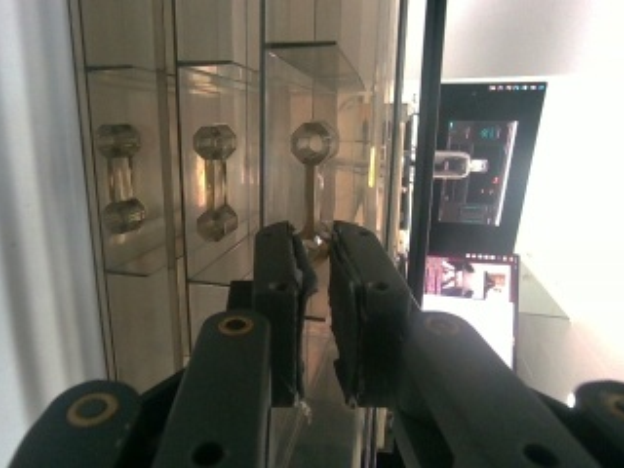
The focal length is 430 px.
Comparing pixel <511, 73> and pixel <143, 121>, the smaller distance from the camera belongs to pixel <143, 121>.
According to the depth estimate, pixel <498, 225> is 185 cm from the camera.
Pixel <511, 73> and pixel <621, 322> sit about 119 cm from each other.
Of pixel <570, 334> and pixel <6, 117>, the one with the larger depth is pixel <570, 334>.
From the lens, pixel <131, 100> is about 13 cm away.
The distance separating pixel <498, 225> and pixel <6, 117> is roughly 194 cm.
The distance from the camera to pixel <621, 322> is 193 cm.
